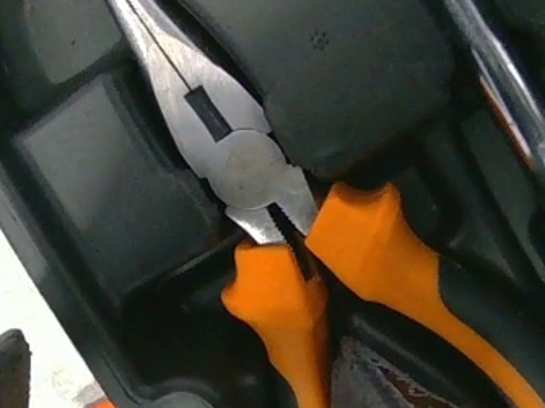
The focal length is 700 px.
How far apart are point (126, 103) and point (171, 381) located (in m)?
0.054

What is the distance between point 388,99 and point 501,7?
0.023 m

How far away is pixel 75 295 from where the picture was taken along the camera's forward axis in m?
0.133

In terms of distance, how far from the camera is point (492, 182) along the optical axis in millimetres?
141

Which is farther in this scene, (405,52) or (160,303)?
(160,303)

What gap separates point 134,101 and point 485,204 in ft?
0.230

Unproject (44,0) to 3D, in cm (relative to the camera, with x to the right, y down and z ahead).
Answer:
(-4.7, -4.2, 14.4)

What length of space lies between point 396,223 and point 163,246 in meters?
0.044

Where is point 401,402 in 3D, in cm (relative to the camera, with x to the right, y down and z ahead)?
(1.9, 2.9, 10.3)

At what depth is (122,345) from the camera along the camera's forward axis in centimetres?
13.6

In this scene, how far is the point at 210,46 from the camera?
0.132 metres

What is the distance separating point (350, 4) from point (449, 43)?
0.059 ft

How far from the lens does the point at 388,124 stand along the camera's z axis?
0.124 m

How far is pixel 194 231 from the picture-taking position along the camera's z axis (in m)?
0.134

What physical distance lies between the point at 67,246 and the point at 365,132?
2.36 inches

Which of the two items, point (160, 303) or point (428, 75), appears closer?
point (428, 75)

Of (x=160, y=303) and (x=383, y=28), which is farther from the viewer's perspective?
(x=160, y=303)

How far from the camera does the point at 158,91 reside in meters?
0.133

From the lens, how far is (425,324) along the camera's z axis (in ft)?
0.435

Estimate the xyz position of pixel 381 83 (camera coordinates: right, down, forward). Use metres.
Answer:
(0.018, -0.020, 0.123)

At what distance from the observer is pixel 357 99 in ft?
0.406
